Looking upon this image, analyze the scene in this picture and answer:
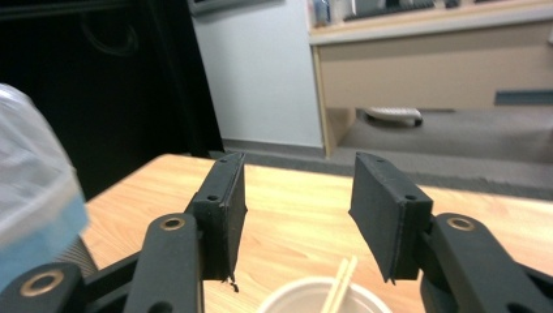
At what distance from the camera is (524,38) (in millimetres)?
1038

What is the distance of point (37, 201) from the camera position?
176 millimetres

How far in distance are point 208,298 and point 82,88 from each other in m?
1.39

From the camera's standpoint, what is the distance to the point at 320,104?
1602 mm

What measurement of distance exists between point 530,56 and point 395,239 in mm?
1406

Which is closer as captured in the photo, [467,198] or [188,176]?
[467,198]

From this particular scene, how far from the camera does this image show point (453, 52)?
1.16 m

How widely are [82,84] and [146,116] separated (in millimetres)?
357

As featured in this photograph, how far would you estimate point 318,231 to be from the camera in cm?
40.2

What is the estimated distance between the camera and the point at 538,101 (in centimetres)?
111.3

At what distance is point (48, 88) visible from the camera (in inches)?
48.18

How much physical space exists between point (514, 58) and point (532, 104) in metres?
0.21

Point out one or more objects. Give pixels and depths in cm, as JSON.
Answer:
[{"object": "chopsticks", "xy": [338, 287], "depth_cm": 26.2}, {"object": "bag", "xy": [31, 189], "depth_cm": 17.7}]

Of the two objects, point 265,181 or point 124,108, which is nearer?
point 265,181

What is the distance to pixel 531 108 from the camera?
1.15 meters

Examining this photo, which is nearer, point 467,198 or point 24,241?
point 24,241

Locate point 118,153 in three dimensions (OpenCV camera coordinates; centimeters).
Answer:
(-85.1, -1.6, 152.2)

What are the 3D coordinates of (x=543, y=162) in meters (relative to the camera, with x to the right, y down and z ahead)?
(1.267, 0.029, 1.334)
